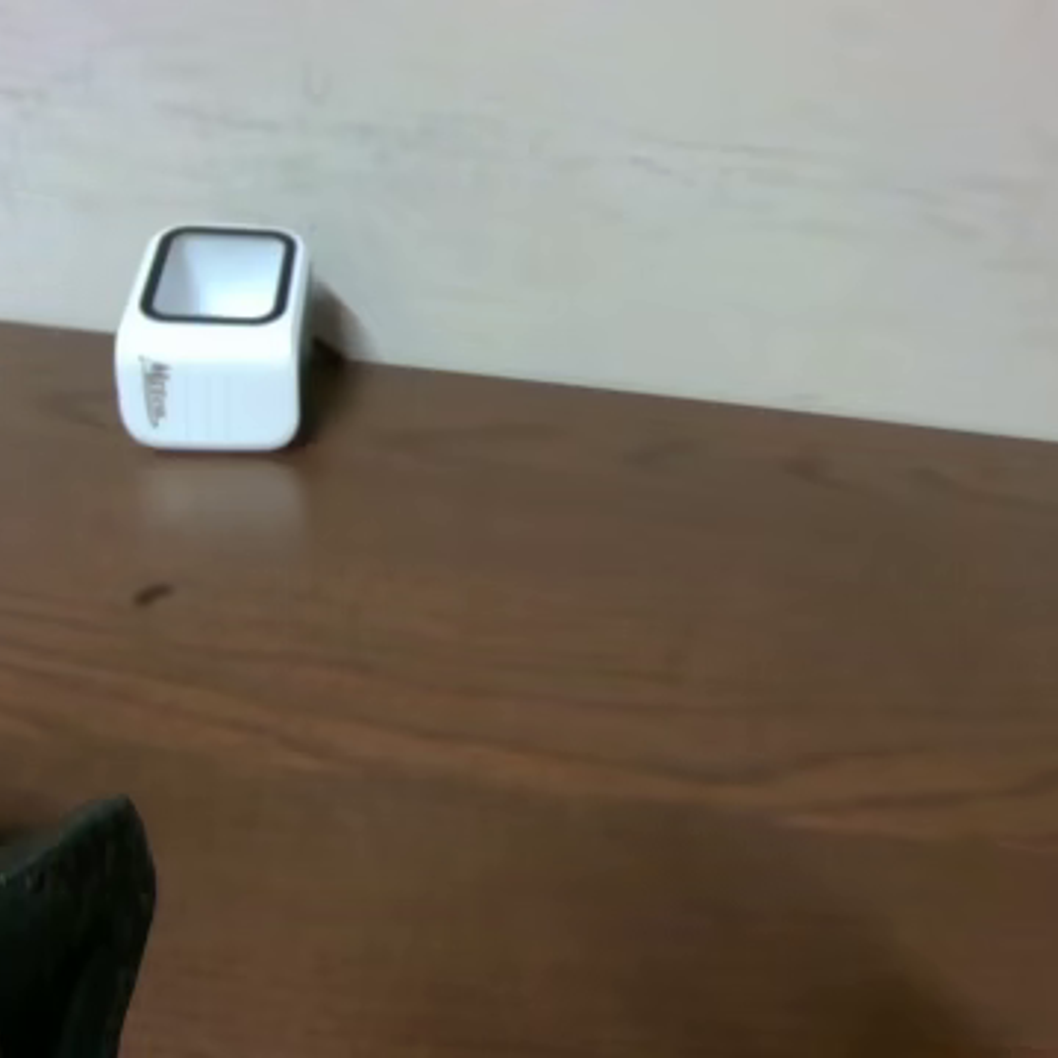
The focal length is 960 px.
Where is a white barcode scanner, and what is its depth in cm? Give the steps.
Position in the image: (207, 342)
Edge pixels: (119, 337), (304, 337)
Apparent size = 304 − 119 = 185 px
Physical size ≈ 8.7 cm
Depth = focal length × physical size / apparent size = 960 × 8.7 / 185 = 45.1 cm
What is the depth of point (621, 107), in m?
0.530
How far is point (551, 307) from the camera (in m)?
0.592
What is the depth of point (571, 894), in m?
0.286
